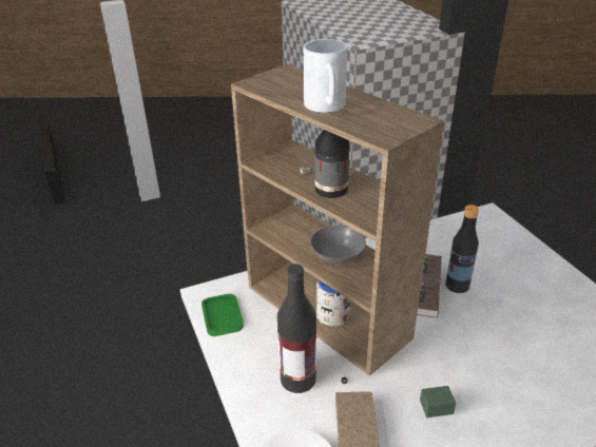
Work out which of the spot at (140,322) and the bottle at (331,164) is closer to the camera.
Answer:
The bottle at (331,164)
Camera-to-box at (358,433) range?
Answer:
3.6 ft
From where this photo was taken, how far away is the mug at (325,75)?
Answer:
3.3 ft
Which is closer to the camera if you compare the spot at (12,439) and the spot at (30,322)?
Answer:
The spot at (12,439)
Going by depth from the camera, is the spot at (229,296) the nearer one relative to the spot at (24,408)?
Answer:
Yes
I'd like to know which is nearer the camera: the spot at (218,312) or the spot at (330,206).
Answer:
The spot at (330,206)
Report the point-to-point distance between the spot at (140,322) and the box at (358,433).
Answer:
5.4 ft
